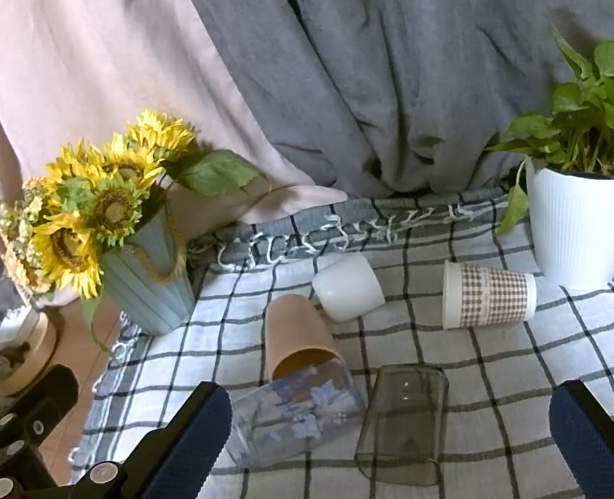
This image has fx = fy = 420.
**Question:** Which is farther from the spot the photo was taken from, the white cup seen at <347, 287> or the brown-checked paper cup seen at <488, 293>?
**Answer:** the white cup

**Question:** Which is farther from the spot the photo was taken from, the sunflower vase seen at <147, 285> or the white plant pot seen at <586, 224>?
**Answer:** the sunflower vase

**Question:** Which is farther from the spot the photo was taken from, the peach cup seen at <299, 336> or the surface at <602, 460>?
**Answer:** the peach cup seen at <299, 336>

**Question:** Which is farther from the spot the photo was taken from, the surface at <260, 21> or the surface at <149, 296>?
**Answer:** the surface at <149, 296>

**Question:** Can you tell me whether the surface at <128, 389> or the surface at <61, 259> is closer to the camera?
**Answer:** the surface at <61, 259>

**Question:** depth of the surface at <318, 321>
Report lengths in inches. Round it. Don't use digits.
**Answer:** seventeen inches

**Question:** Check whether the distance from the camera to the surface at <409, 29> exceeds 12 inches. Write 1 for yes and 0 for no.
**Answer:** 1

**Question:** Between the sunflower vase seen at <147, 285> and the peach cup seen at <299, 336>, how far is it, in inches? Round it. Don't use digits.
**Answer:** nine inches

